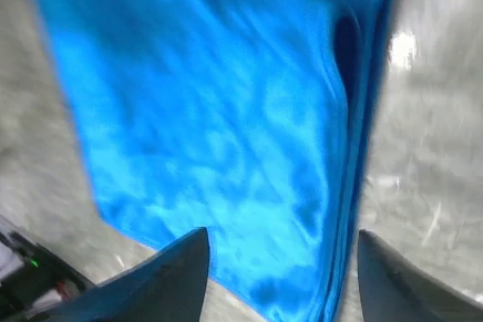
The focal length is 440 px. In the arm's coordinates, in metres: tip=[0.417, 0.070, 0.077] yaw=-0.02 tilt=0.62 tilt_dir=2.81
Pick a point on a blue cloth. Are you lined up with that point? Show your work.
Blue cloth: pixel (217, 62)
Going straight down, the gripper lands at: (375, 143)
Error right in the image ≈ -0.089 m
Error up in the image ≈ 0.017 m
Image right, in the arm's axes = (cos(yaw), sin(yaw)) = (cos(-0.02), sin(-0.02)) = (1.000, -0.020)
Image up, in the arm's axes = (-sin(yaw), cos(yaw)) = (0.020, 1.000)
Move = error right · image right + error up · image up = -0.089 · (1.000, -0.020) + 0.017 · (0.020, 1.000) = (-0.089, 0.019) m
New position = tip + move = (0.417, 0.070) + (-0.089, 0.019) = (0.328, 0.089) m
Distance to move = √((-0.089)² + 0.019²) = 0.091 m
Lined up (within 0.02 m)? 0.091 ≥ 0.02, so no
